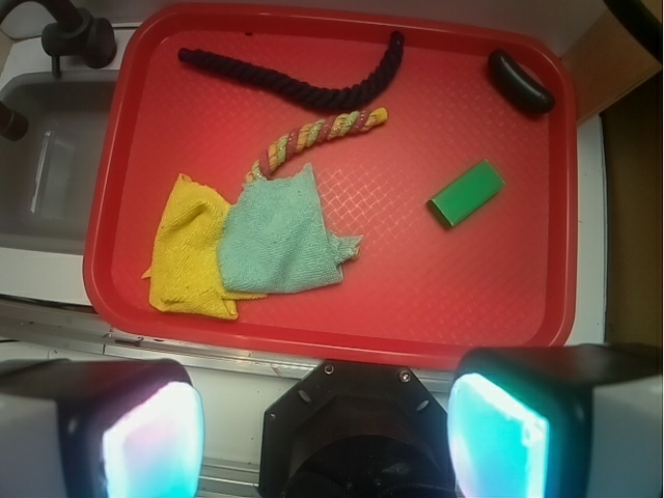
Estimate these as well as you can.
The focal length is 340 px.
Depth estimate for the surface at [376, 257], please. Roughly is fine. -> 0.29 m
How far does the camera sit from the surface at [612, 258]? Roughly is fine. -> 0.29 m
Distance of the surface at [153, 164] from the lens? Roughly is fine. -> 0.30 m
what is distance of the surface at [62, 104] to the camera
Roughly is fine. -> 0.32 m
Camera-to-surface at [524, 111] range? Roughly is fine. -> 0.30 m
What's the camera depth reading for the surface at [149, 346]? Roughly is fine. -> 0.29 m
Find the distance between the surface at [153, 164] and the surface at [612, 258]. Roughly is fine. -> 0.42 m
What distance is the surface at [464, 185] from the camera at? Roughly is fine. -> 0.28 m
